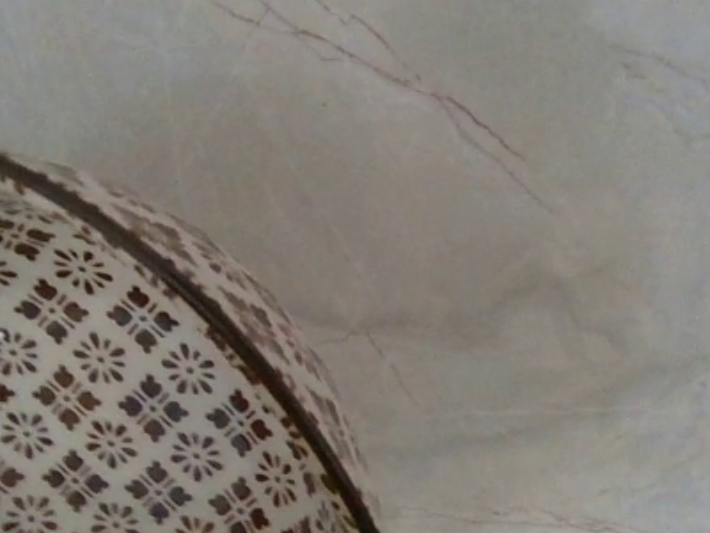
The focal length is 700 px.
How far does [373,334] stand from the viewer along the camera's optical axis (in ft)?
0.407

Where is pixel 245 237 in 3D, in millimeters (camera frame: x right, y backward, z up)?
(-19, -123, 5)

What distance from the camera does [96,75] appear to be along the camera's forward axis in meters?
0.119

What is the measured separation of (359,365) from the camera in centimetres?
12.6

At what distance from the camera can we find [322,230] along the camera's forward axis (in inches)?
4.74

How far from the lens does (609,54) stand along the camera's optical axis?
0.106m

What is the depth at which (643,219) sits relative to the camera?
112mm

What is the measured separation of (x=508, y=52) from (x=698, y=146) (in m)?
0.032

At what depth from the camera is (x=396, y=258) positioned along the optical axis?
120mm

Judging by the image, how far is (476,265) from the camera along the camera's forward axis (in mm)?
118

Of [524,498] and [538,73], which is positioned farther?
[524,498]

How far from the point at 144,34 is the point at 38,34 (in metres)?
0.020

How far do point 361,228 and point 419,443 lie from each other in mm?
42

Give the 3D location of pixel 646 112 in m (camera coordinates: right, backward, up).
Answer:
(0.044, -0.107, 0.023)

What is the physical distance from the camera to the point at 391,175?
116 millimetres

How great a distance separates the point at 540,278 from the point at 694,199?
26 mm

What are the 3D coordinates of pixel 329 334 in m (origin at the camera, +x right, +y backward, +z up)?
(-0.005, -0.126, -0.012)

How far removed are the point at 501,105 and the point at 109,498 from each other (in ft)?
0.351

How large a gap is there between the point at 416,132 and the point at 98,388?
7.8 cm
